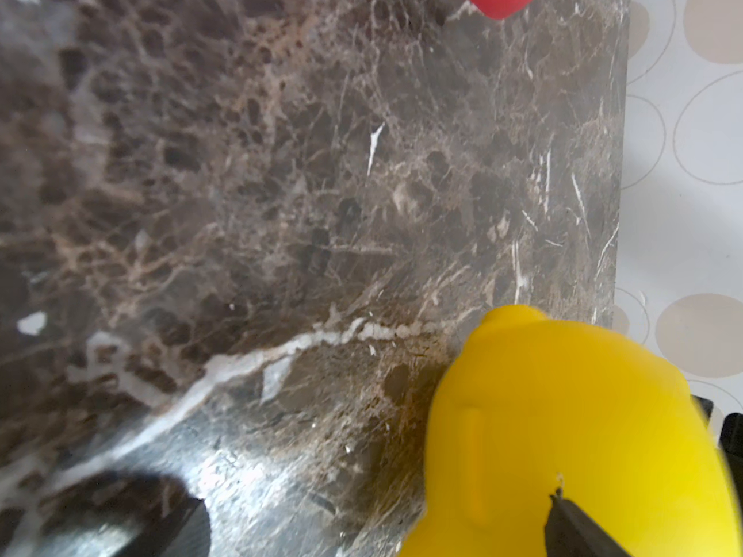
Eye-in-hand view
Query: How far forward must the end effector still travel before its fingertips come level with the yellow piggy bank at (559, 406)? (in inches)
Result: 1.2 in
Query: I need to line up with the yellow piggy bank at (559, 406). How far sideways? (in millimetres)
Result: 57 mm to the right
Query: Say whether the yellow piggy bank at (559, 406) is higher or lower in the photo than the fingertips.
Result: higher
